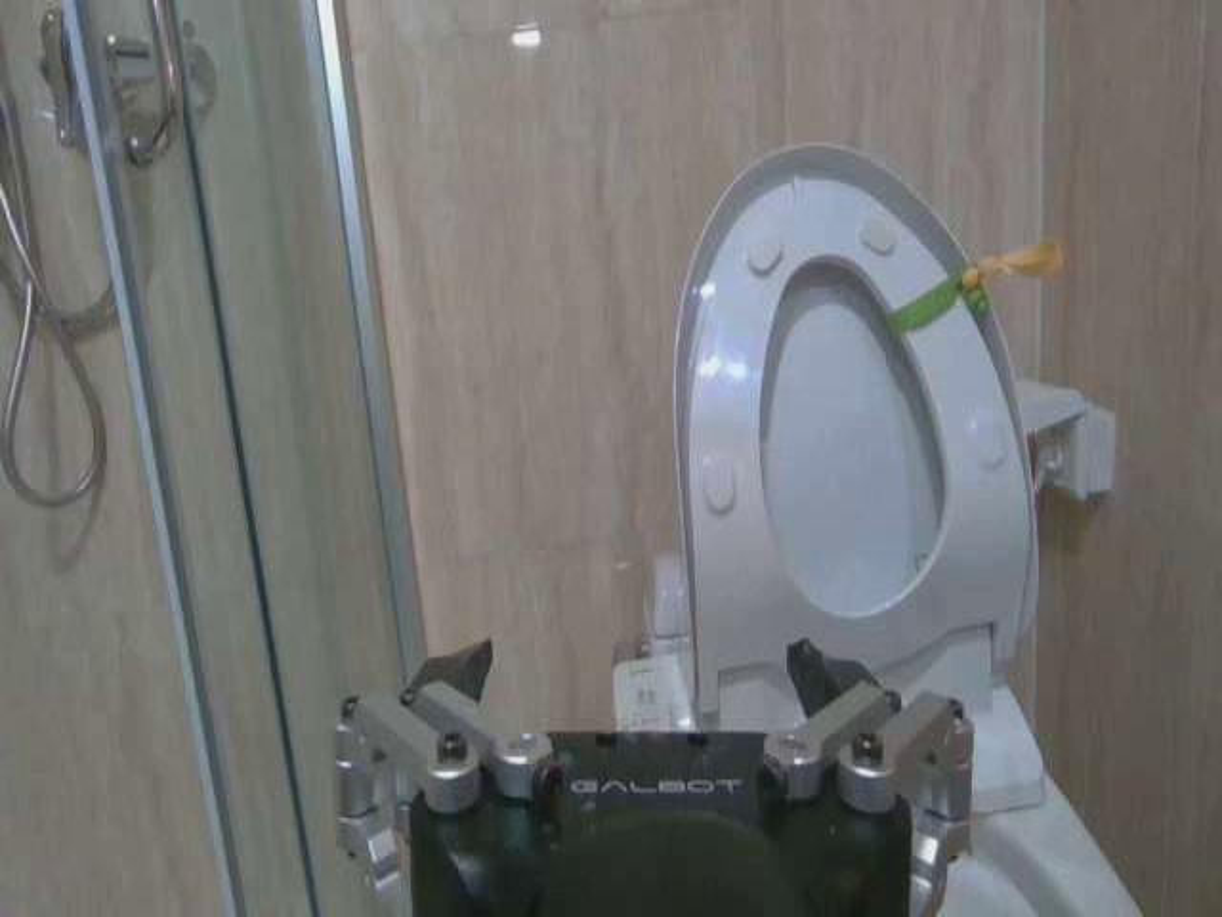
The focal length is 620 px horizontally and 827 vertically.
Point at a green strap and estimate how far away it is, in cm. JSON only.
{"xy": [930, 304], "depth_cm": 67.2}
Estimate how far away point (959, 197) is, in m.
0.98
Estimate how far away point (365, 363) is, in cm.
93.5
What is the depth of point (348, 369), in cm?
92.3
